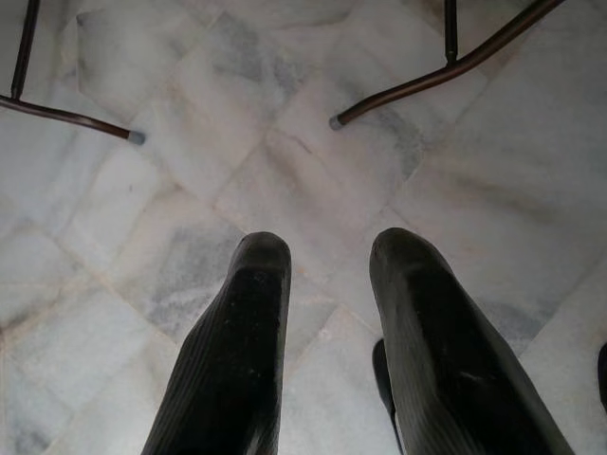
floor tiles position in the image ... (284, 161)
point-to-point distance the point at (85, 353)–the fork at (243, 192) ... not in frame
